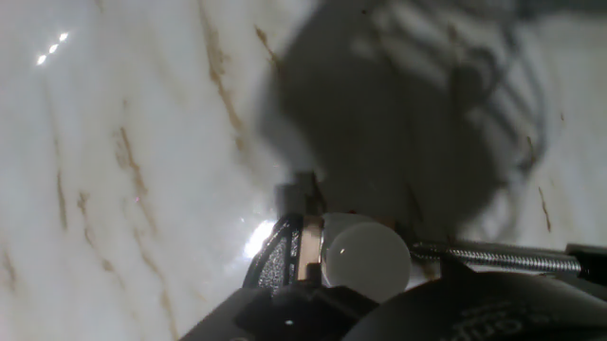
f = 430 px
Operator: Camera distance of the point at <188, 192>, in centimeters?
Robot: 34cm
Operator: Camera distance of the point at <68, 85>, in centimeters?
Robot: 34cm
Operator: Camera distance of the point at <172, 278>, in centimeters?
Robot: 34cm
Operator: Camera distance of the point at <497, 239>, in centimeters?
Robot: 35cm
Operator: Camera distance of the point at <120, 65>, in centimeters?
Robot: 34cm
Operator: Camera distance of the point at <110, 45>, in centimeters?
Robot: 34cm
